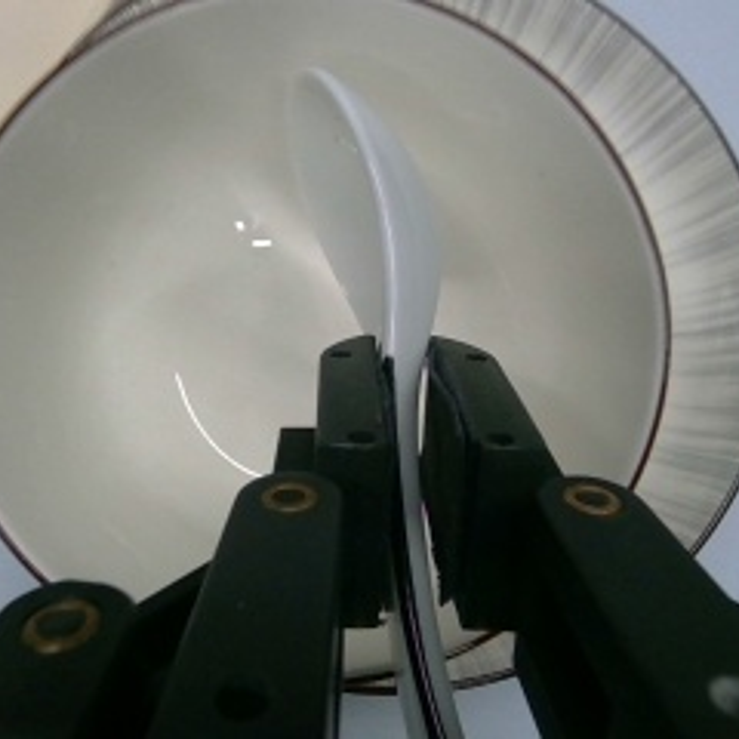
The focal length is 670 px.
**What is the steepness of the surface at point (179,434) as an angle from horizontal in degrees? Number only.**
28

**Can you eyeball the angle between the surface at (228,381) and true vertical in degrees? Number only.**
82

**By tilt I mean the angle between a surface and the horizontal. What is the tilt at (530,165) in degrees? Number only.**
80

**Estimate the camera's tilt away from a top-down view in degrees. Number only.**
14

